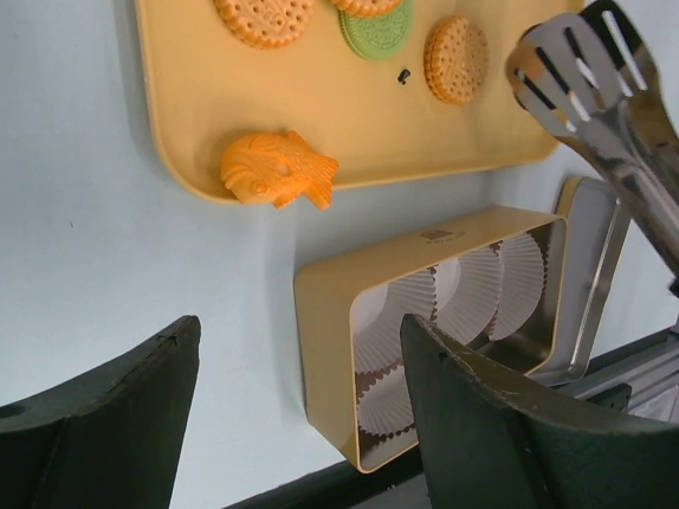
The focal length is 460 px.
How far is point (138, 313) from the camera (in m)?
0.214
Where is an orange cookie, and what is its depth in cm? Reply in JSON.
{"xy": [267, 14], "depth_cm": 19.9}
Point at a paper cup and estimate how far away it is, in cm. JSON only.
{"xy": [464, 316], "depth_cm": 31.8}
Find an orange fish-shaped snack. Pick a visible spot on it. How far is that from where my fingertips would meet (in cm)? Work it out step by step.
Where the fingertips would meet: pixel (298, 325), depth ≈ 14.9 cm
Orange fish-shaped snack: pixel (267, 168), depth ≈ 20.3 cm
Ahead = object depth − fingertip depth = 20.3 − 14.9 = 5.4 cm
Right of the fingertips ≈ -1.4 cm
Down from the fingertips ≈ -6.2 cm
Total distance = √(ahead² + right² + down²) = √(5.4² + (-1.4)² + (-6.2)²) = 8.3 cm
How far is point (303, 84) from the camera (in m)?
0.228
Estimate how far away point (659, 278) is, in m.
0.564
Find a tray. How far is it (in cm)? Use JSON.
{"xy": [218, 89], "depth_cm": 20.5}
